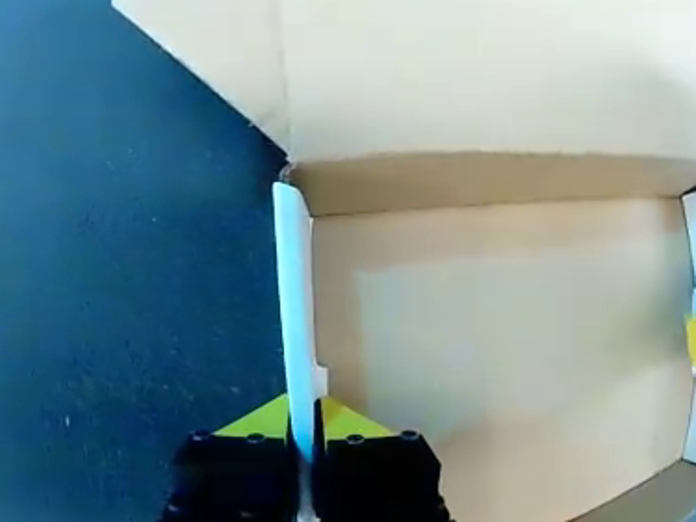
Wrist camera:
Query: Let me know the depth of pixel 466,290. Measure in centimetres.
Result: Looks like 12.3 centimetres.
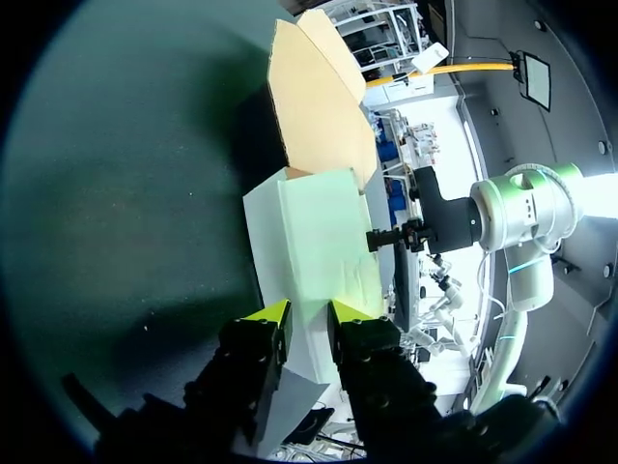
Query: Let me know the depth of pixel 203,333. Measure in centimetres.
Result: Looks like 9.6 centimetres.
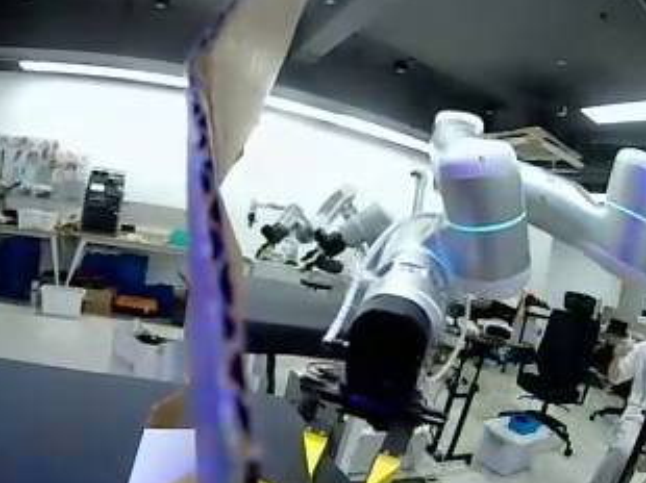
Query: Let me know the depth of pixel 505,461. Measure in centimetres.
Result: Looks like 212.2 centimetres.
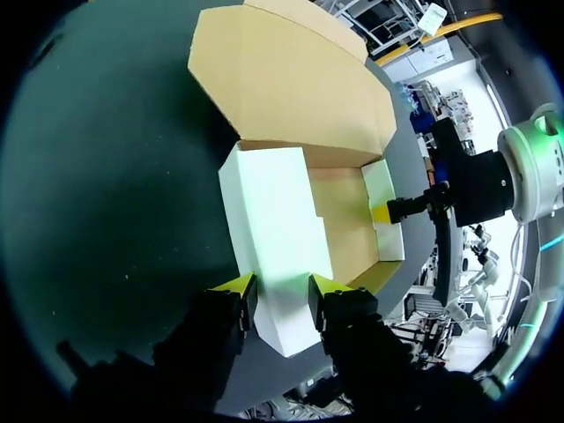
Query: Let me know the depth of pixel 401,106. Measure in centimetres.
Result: Looks like 47.8 centimetres.
